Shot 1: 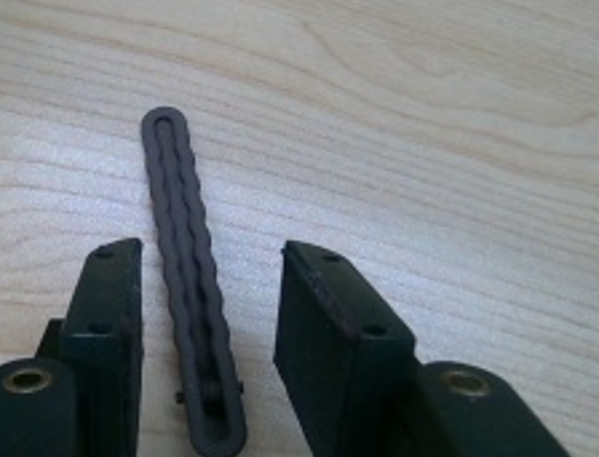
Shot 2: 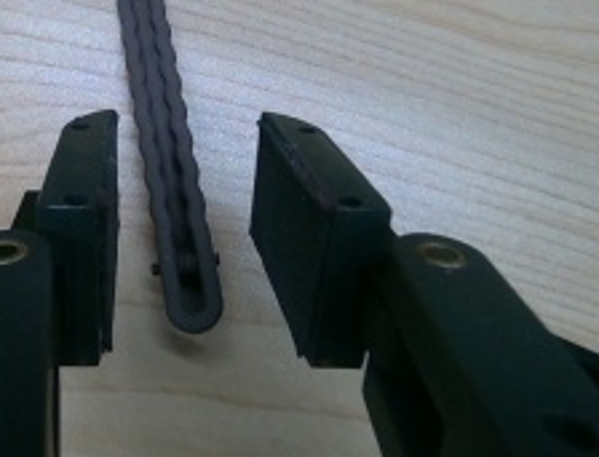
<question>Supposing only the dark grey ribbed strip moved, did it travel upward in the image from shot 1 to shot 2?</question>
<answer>yes</answer>
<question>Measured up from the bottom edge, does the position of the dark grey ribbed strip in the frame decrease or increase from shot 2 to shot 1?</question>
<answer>decrease</answer>
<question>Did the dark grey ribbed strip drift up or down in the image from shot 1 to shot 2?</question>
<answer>up</answer>
